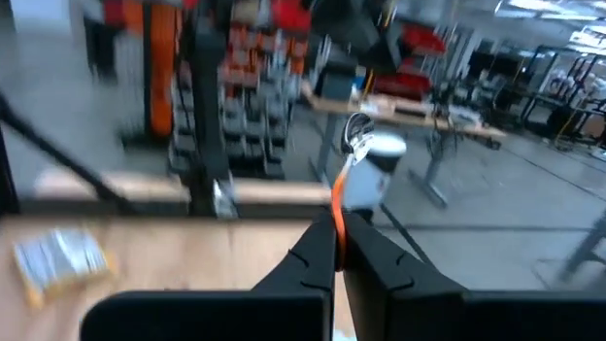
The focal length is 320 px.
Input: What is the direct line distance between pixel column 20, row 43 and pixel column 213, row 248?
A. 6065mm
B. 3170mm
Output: A
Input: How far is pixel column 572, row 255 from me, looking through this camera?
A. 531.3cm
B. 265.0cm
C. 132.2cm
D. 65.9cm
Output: B
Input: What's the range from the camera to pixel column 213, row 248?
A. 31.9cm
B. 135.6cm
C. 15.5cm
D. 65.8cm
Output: D
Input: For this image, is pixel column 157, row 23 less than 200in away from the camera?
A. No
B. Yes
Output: B
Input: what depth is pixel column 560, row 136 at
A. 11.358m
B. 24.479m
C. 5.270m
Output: C
